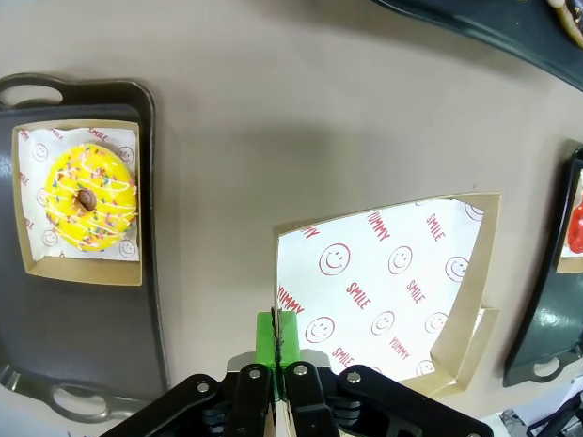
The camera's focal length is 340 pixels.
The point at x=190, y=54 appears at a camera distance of 27.3 cm.
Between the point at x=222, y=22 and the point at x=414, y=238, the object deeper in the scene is the point at x=222, y=22.
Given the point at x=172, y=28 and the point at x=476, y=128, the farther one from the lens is the point at x=476, y=128.
